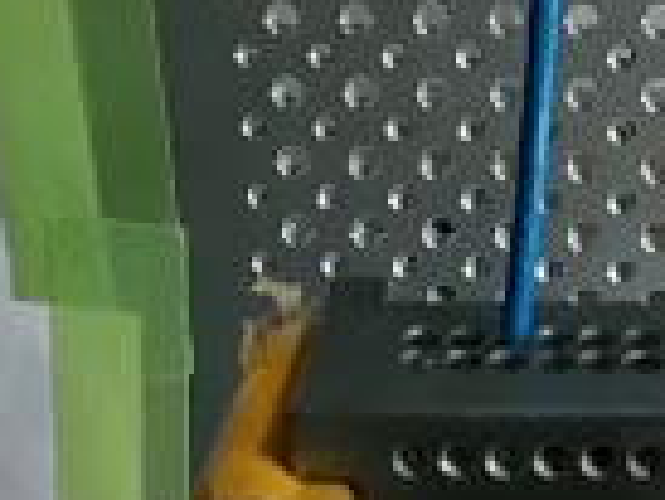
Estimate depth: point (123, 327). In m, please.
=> 0.433
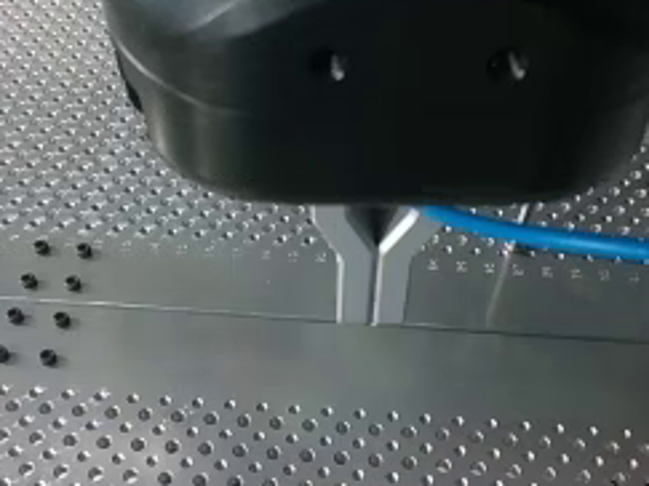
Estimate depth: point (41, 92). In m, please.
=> 0.689
